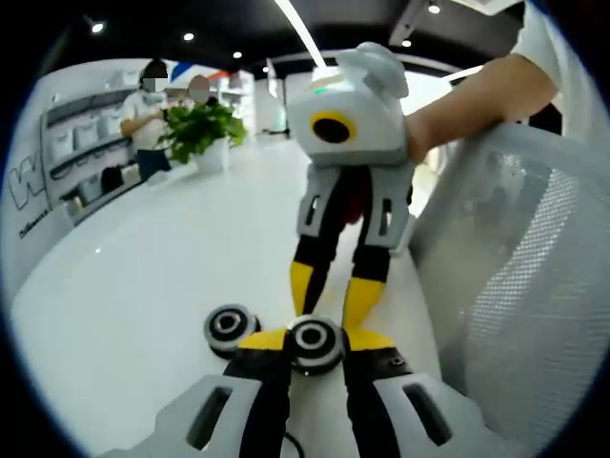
> Less than 10 centimeters between the lens and the point at column 214, row 275?
a) No b) Yes
a
> Which one's nearer, the point at column 320, row 298 or the point at column 223, row 248?
a) the point at column 320, row 298 b) the point at column 223, row 248
a
> what depth is the point at column 280, row 287 at
a) 19 centimeters b) 28 centimeters
a
> Estimate how far from the lens the point at column 254, row 121 is.
a) 234 centimeters b) 128 centimeters c) 71 centimeters d) 425 centimeters
d
> Along the viewing direction, how far away is the point at column 427, row 267?
a) 67 centimeters b) 21 centimeters c) 119 centimeters d) 38 centimeters
b
